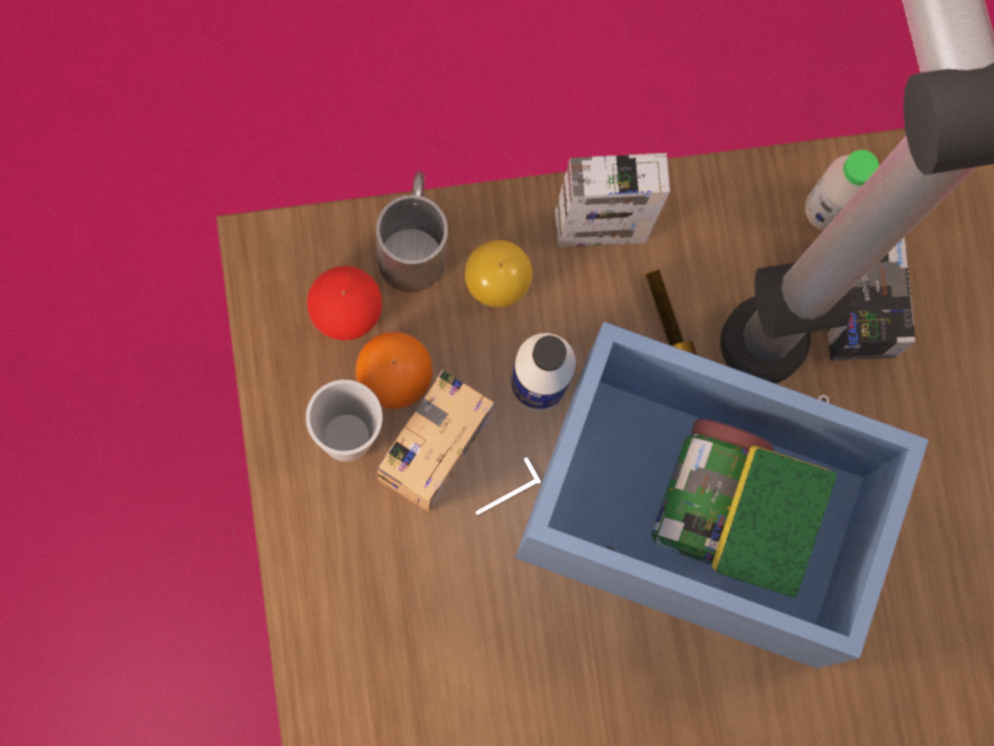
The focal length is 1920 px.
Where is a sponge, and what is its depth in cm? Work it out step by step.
Pixel: (774, 522)
Edges: (753, 584), (794, 458)
Size in the image = √((794 − 753)² + (584 − 458)²) = 133 px
Real size ≈ 11.4 cm
Depth = focal length × real size ÷ size in the image = 1920 × 11.4 ÷ 133 = 164.6 cm
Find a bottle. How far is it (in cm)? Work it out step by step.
Pixel: (542, 372)
Edges: (515, 361), (569, 383)
Size in the image = √((569 − 515)² + (383 − 361)²) = 58 px
Real size ≈ 5.2 cm
Depth = focal length × real size ÷ size in the image = 1920 × 5.2 ÷ 58 = 172.1 cm
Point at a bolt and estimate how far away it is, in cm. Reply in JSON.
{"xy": [667, 313], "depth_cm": 183.6}
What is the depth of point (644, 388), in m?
1.798
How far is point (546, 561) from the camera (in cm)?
174.9
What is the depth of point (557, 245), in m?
1.860
